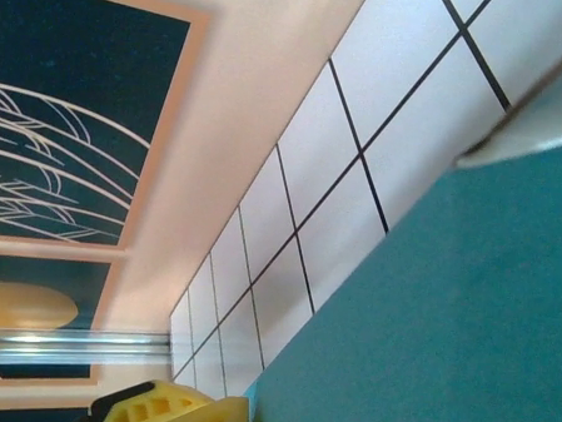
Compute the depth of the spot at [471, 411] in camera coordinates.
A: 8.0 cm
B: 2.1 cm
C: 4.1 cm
C: 4.1 cm
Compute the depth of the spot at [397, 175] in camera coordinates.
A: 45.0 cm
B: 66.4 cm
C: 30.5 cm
C: 30.5 cm
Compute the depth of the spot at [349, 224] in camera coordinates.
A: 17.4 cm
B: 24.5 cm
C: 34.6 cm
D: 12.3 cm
C: 34.6 cm
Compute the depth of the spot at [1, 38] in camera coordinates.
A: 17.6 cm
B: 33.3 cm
B: 33.3 cm
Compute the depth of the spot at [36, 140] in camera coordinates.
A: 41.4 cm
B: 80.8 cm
A: 41.4 cm
